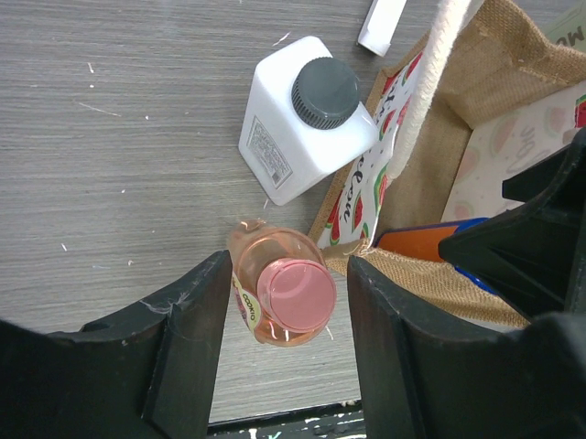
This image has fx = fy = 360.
- Who's closer to the camera, point (28,157) or point (478,155)?
- Point (28,157).
- How far away from the viewer does point (134,141) sit? (Unit: cm) A rough figure will do. Write numbers in words.
- Thirty-three centimetres.
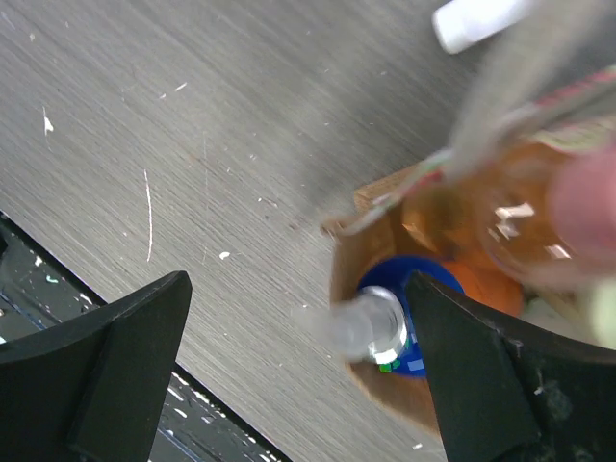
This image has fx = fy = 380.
- Who's closer to the camera, point (471,422) or point (187,139)?
- Point (471,422).
- How far away from the viewer does point (69,288) sit? (Unit: cm) A rough figure will do. Write numbers in words.
- Thirty-five centimetres.
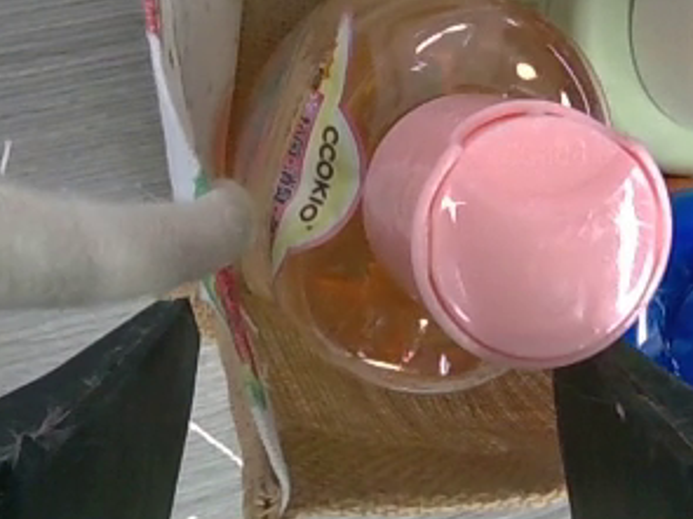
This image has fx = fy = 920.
- Who's closer to the camera, point (83,329) or point (365,113)?
- Point (365,113).
- How far away from the viewer does point (416,146) sit? (Unit: cm) A rough figure will do. Write numbers in words.
- Ten centimetres.
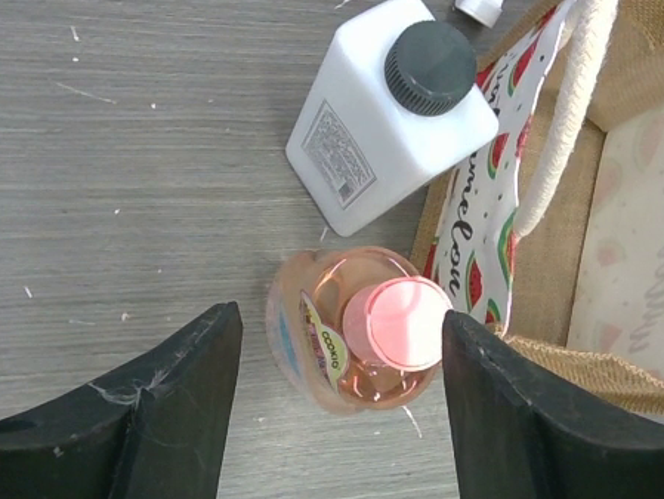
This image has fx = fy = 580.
- Who's closer to the camera, point (382,375) or point (67,95)?
- Point (382,375).
- How far away from the viewer does point (19,157) sit? (Unit: cm) A rough figure will do. Write numbers in words.
- Thirty-six centimetres.
